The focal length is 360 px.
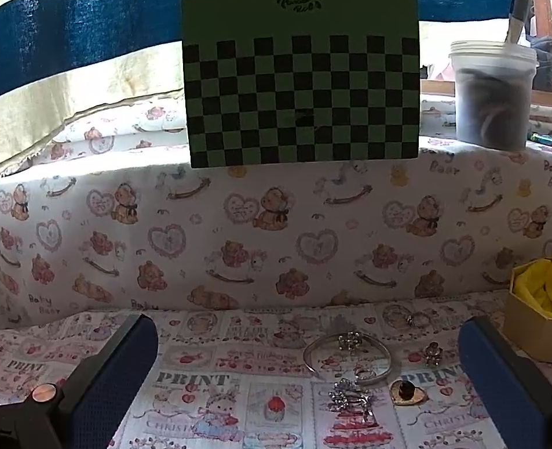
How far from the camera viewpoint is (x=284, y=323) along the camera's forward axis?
30.0 cm

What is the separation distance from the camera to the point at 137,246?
1.020ft

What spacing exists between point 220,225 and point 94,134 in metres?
0.220

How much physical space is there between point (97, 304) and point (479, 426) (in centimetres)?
35.8

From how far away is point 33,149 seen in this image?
20.0cm

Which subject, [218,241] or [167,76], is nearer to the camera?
[167,76]

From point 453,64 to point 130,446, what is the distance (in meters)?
0.415

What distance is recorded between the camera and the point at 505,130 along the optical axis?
10.96 inches

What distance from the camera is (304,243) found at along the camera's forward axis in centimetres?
30.5

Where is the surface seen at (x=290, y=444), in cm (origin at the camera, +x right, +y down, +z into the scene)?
(0.6, 13.0, 18.1)

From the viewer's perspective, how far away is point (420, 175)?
28.0 cm

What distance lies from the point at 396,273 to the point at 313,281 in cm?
7.8

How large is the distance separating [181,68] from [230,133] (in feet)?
0.234

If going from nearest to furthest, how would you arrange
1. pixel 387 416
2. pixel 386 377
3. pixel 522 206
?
pixel 387 416
pixel 386 377
pixel 522 206

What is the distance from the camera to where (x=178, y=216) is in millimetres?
299

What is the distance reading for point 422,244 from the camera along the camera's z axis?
11.84 inches

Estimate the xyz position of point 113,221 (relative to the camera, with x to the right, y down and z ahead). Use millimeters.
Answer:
(-150, -2, 305)

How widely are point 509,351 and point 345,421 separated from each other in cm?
15.2

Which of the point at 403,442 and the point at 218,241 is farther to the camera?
the point at 218,241

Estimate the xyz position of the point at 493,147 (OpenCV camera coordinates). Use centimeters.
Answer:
(20.6, -7.3, 28.7)

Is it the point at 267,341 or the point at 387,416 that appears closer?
the point at 387,416

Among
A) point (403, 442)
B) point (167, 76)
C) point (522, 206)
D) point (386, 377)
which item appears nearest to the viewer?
point (403, 442)

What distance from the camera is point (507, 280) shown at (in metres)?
0.314
